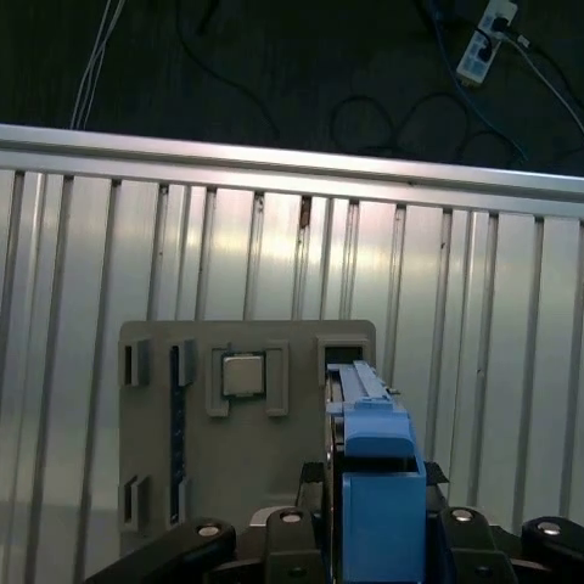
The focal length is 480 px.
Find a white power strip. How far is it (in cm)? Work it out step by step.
Pixel: (472, 69)
Edges: (473, 34), (499, 47)
Apparent size = sqrt((499 - 473)^2 + (47 - 34)^2) = 29 px
True size ≈ 7.6 cm
Distance from the camera = focal length * true size / apparent size = 480 * 7.6 / 29 = 125.8 cm
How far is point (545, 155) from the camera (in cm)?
127.7
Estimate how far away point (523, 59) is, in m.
1.275
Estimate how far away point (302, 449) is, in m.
0.391
